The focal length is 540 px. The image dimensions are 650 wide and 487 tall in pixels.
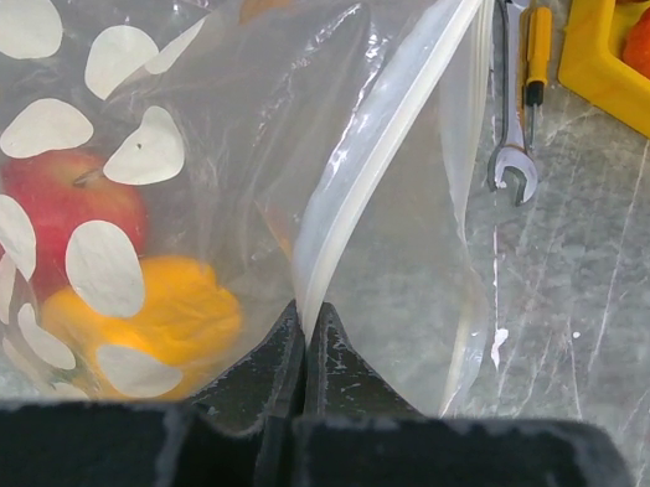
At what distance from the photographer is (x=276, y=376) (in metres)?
0.091

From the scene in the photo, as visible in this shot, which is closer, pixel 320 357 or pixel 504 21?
pixel 320 357

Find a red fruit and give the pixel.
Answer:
(71,206)

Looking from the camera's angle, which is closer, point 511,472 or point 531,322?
point 511,472

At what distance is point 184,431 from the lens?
3.6 cm

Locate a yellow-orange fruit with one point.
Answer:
(156, 317)

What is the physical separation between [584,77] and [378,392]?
18.81 inches

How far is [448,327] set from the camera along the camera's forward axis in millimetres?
404

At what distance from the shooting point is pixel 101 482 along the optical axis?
0.031m

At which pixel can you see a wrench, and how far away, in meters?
[510, 159], 0.449 meters

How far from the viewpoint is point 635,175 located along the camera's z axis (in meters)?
0.511

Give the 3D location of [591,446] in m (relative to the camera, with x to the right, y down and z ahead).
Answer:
(0.016, 0.013, 0.032)

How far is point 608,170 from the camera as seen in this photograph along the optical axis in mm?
498

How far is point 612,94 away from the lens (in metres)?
0.479

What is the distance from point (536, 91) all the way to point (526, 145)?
0.164ft

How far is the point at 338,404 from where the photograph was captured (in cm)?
7.9

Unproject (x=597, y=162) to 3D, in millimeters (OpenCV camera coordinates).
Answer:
(255, -76, 494)

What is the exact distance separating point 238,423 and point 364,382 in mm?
25

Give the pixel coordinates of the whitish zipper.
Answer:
(377, 146)

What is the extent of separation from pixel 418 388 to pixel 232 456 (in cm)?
36.1

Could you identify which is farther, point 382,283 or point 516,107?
point 516,107
